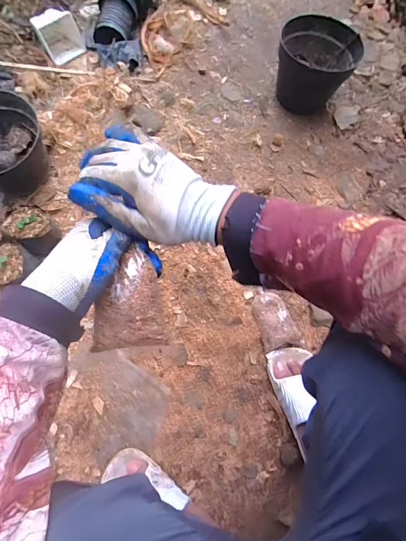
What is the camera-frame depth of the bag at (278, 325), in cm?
74.1
